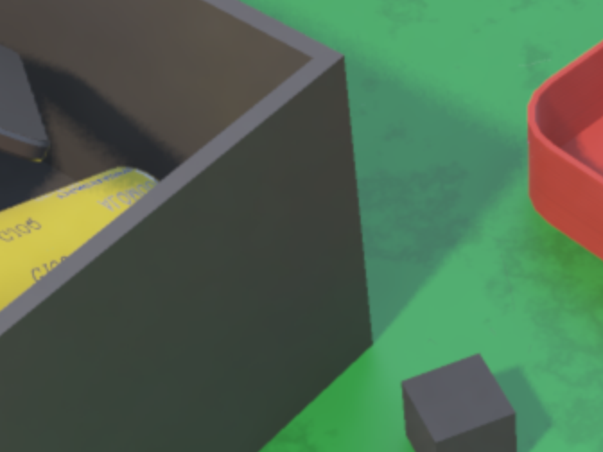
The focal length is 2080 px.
### Not the pixel distance, the real one: how far is point x=218, y=241 from the cube at x=460, y=424?
My estimate is 13.1 centimetres.

### Not the pixel distance, the real one: how far is point x=43, y=29 from point x=214, y=38?
My estimate is 12.4 centimetres.

### Not the pixel distance, the real one: how far is point x=514, y=260 from point x=279, y=54?
My estimate is 18.9 centimetres.

### Not the pixel distance, the real one: how far is point x=460, y=124 from point x=275, y=0?
My estimate is 13.8 centimetres.

### Depth to point x=214, y=38, please.
Approximately 84.4 centimetres.

### I'm trying to figure out if point x=218, y=241 or point x=275, y=0 is closer to the camera. Which?
The nearer one is point x=218, y=241.

### i need the depth for the cube at x=460, y=424
84.2 centimetres, roughly.

### Give the depth of point x=43, y=29 relative to the camera.
About 93.9 centimetres from the camera.

